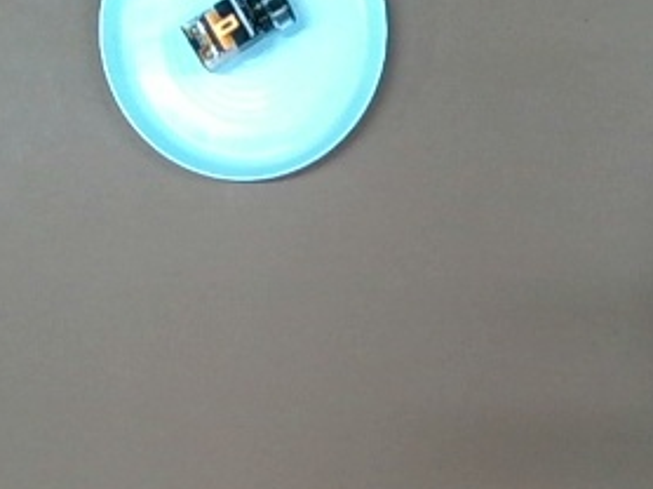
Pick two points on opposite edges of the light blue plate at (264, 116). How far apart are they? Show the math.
Real span ≈ 18.5 cm
Edges: (99, 30), (386, 30)
Span in the image = 386 - 99 = 287 px
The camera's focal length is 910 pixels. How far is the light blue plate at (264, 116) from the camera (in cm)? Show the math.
Distance = focal length × real span / span in the image = 910 × 18.5 / 287 = 58.7 cm
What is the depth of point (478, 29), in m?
0.590
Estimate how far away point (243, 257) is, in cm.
62.3
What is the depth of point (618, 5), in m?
0.584
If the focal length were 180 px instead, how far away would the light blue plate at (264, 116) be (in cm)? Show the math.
Distance = focal length × real span / span in the image = 180 × 18.5 / 287 = 11.6 cm
